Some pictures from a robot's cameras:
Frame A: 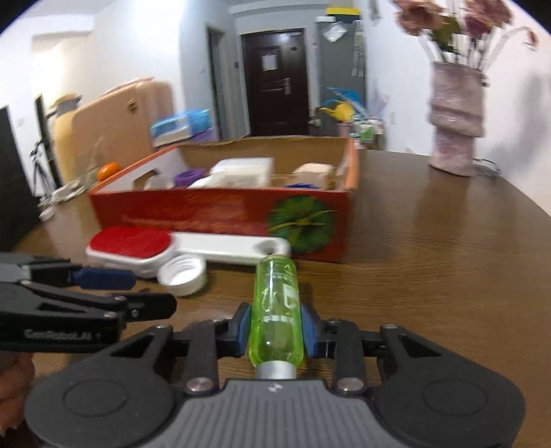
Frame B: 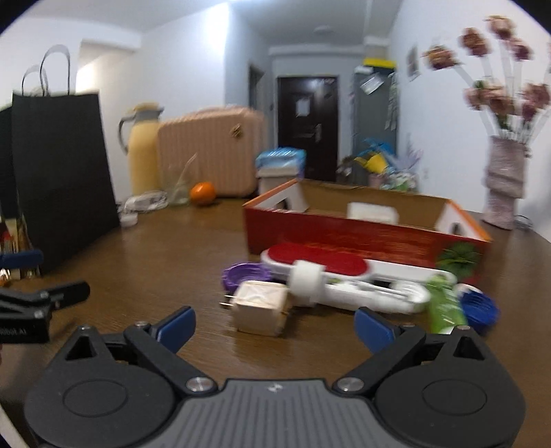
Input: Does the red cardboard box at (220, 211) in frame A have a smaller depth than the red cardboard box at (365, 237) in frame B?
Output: yes
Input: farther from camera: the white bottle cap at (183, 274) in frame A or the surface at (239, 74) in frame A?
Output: the surface at (239, 74) in frame A
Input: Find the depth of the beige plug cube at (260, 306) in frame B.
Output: 203 millimeters
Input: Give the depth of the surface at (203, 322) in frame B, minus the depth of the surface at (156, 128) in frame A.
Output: -256 millimeters
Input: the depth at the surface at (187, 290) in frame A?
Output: 200 millimeters
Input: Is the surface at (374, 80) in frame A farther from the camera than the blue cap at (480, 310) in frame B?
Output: yes
